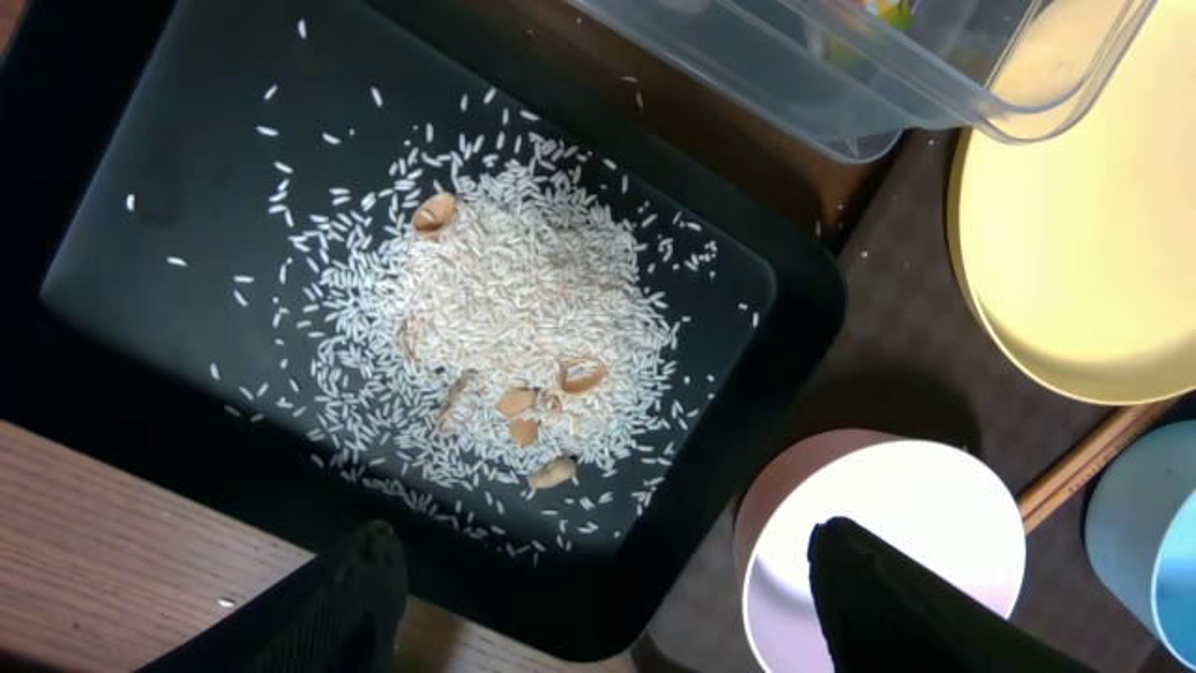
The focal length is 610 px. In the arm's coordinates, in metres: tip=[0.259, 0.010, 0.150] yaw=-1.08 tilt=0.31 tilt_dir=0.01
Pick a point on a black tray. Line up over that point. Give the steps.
Black tray: pixel (114, 346)
Spot straight below the gripper: (543, 354)
Gap right in the image: about -0.162 m
Gap up in the image: about 0.004 m
Image right, in the arm's axes = (cos(yaw), sin(yaw)) = (cos(-1.08), sin(-1.08)) = (0.471, -0.882)
Image up, in the arm's axes = (-sin(yaw), cos(yaw)) = (0.882, 0.471)
Move = gap right * image right + gap up * image up = -0.162 * (0.471, -0.882) + 0.004 * (0.882, 0.471) = (-0.073, 0.145) m
Target = tip + move = (0.259, 0.010) + (-0.073, 0.145) = (0.186, 0.155) m
Length of the move = sqrt((-0.073)^2 + 0.145^2) = 0.162 m
Already lined up (within 0.02 m)? 0.162 >= 0.02, so no
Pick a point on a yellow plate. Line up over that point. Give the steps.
Yellow plate: pixel (1069, 206)
Spot straight below the gripper: (543, 354)
Gap right in the image: about 0.233 m
Gap up in the image: about 0.062 m
Image right, in the arm's axes = (cos(yaw), sin(yaw)) = (cos(-1.08), sin(-1.08)) = (0.471, -0.882)
Image up, in the arm's axes = (-sin(yaw), cos(yaw)) = (0.882, 0.471)
Move = gap right * image right + gap up * image up = 0.233 * (0.471, -0.882) + 0.062 * (0.882, 0.471) = (0.164, -0.176) m
Target = tip + move = (0.259, 0.010) + (0.164, -0.176) = (0.423, -0.166) m
Length of the move = sqrt(0.164^2 + (-0.176)^2) = 0.241 m
Already lined up (within 0.02 m)? 0.241 >= 0.02, so no
